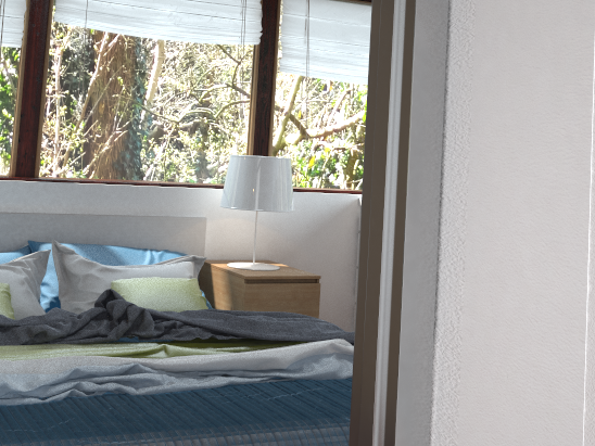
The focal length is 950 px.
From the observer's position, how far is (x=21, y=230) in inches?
190

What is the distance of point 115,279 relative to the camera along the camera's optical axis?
14.6 ft

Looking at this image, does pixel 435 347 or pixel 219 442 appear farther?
pixel 219 442

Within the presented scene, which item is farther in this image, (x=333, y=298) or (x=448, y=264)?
(x=333, y=298)

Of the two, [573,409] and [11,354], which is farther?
[11,354]

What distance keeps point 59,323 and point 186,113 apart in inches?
76.7

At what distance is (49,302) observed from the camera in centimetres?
458

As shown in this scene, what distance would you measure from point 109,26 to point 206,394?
2.45m

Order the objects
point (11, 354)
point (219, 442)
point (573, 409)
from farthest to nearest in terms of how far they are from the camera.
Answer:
point (11, 354) → point (219, 442) → point (573, 409)

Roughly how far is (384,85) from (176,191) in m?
4.19

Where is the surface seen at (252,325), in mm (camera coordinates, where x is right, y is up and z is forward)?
(-182, -399, 3925)

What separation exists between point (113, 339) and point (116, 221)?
4.70 ft

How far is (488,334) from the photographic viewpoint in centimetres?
104

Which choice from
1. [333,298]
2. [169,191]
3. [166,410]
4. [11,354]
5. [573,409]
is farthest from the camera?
[333,298]

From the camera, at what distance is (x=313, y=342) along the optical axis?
3.86 meters

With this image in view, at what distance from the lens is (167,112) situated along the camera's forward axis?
5.31m

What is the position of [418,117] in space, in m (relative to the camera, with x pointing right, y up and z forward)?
(0.14, 0.12, 1.08)

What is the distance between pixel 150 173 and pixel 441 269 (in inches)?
170

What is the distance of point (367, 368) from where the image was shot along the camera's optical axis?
45.0 inches

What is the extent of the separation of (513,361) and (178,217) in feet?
14.1

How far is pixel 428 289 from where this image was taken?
111 cm

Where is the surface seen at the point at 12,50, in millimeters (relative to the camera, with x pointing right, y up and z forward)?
(-1499, 897, 4872)

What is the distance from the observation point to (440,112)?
1.10 m
